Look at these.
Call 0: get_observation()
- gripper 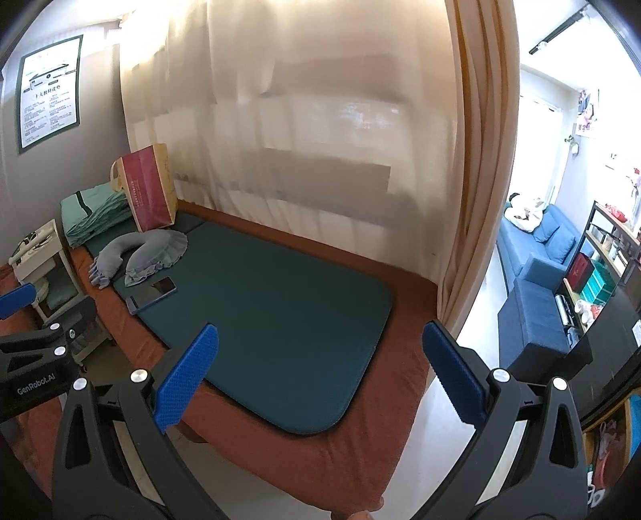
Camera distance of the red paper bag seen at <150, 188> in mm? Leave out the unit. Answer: 759
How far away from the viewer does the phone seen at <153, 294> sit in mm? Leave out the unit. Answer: 595
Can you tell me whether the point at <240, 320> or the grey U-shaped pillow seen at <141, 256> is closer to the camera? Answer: point at <240, 320>
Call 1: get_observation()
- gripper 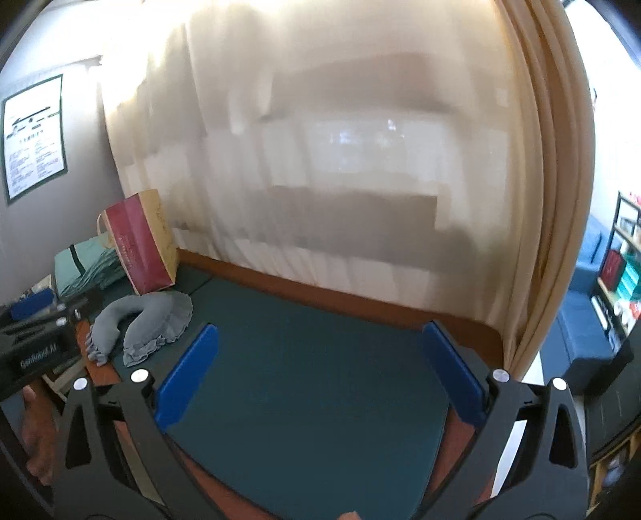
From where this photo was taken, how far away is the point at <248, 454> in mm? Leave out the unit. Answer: 318
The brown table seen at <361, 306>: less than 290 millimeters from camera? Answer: No.
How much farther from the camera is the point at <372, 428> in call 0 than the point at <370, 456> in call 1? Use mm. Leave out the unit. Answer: 63
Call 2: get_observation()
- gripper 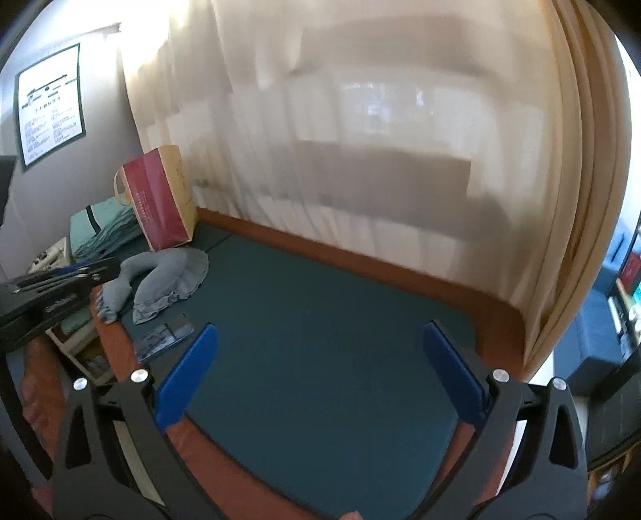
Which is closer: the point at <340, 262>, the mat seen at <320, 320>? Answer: mat seen at <320, 320>
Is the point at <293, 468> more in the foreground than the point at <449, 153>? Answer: Yes.
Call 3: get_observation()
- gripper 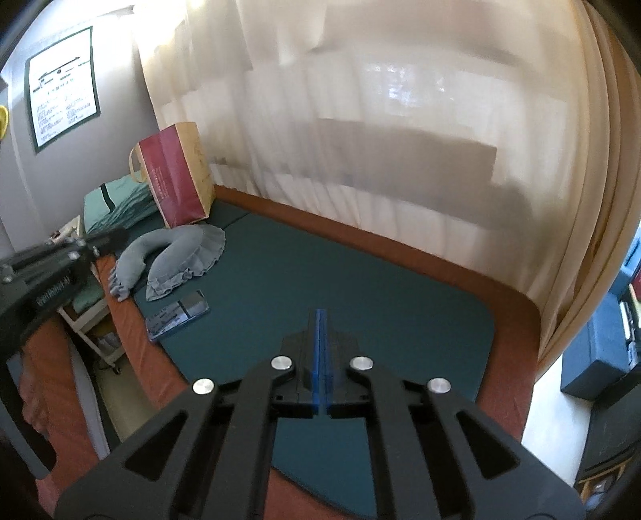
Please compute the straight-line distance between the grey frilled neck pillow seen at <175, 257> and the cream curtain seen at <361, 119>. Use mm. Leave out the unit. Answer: 587
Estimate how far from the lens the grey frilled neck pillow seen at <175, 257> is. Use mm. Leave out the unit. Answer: 592
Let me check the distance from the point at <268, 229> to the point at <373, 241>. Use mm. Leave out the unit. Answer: 313
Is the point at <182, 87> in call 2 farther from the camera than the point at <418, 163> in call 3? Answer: Yes.
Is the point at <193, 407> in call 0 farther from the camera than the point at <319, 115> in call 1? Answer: No.
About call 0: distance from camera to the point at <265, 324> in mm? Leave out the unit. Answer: 561
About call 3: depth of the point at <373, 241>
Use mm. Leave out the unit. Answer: 664
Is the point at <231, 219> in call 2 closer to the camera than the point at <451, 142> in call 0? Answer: No.
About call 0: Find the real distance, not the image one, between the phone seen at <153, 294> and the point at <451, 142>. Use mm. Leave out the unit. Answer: 900
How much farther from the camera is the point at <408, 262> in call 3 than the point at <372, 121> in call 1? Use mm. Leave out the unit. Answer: 143
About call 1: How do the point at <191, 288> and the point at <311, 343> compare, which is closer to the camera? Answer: point at <311, 343>
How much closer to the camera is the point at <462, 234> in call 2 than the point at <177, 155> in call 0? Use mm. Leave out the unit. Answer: 506
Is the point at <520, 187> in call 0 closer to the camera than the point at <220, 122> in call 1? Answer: No.
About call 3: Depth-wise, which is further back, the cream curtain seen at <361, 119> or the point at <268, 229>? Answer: point at <268, 229>
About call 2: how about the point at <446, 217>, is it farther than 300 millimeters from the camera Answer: Yes.
